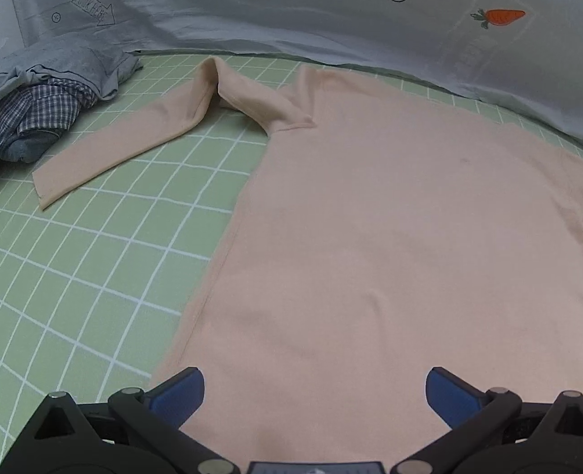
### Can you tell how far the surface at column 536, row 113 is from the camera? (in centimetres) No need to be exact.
It's 40 cm away.

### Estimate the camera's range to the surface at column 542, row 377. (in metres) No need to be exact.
Somewhere near 0.18 m.

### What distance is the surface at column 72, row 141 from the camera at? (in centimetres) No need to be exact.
It's roughly 37 cm from the lens.

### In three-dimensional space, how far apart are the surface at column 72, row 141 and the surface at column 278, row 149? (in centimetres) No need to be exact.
My estimate is 29 cm.

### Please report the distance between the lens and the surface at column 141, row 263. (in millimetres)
245 mm or so.

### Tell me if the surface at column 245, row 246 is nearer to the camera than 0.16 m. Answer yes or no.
No.

